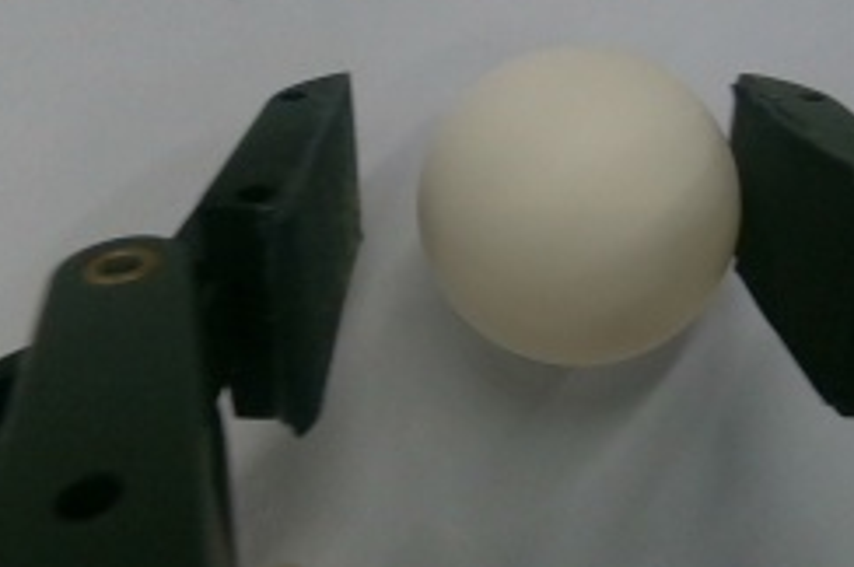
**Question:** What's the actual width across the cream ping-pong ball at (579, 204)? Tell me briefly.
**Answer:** Something like 1.4 inches.

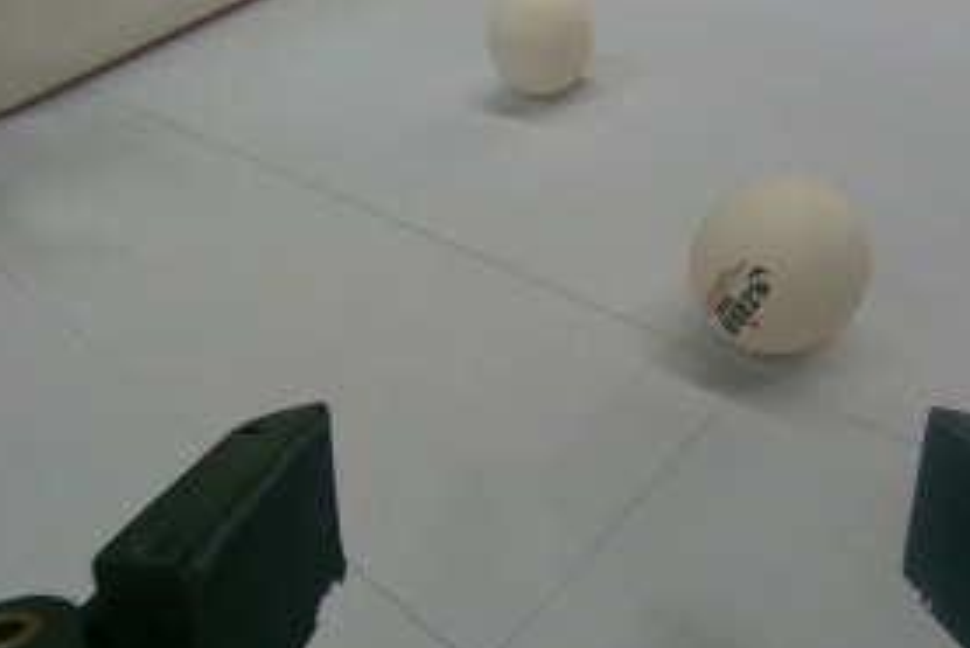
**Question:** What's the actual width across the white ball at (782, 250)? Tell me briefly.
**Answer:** Something like 1.5 inches.

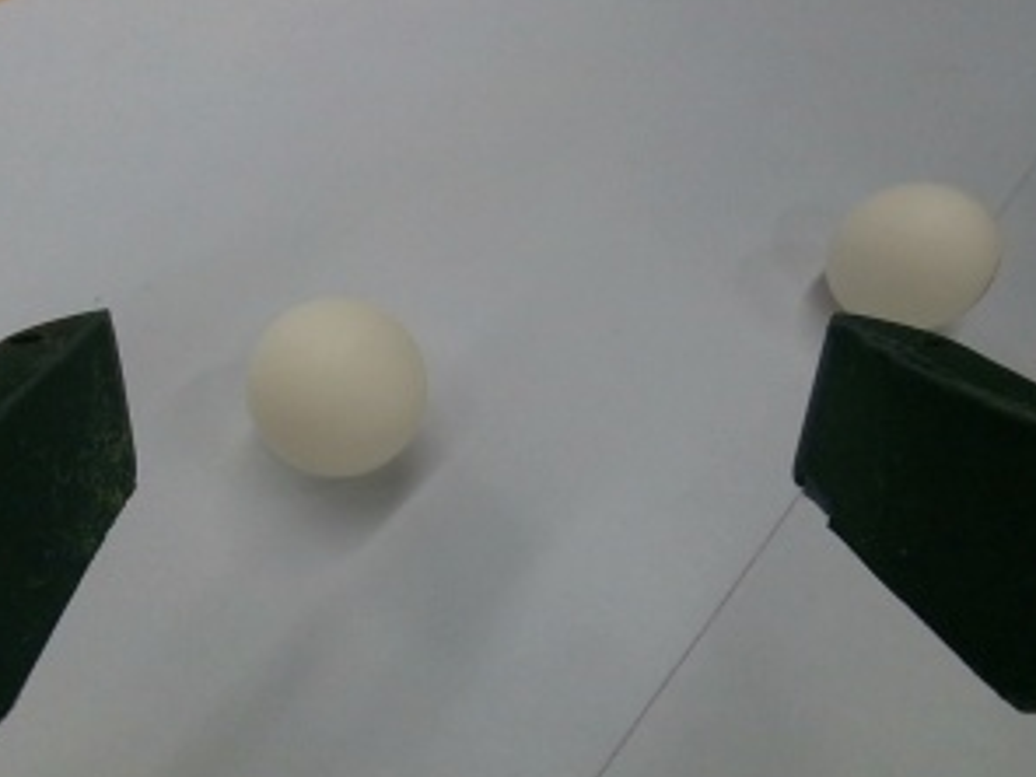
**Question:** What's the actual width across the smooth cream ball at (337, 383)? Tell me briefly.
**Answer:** Something like 1.5 inches.

